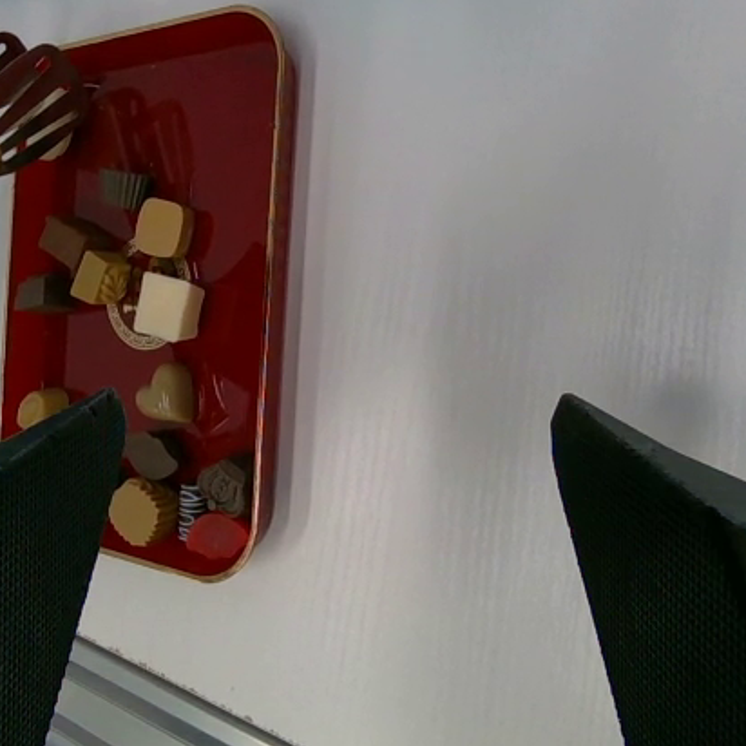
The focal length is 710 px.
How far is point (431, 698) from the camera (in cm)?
25.9
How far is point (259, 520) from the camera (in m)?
0.282
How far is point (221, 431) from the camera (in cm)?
31.0
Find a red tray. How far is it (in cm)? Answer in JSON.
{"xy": [194, 95], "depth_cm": 32.6}
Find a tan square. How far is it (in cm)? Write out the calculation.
Position in the image: (162, 221)
Edges: (159, 257), (169, 201)
Size in pixels = sqrt((169 - 159)**2 + (257 - 201)**2) = 57 px
Real size ~ 2.5 cm
Distance = focal length * real size / size in pixels = 710 * 2.5 / 57 = 31.1 cm
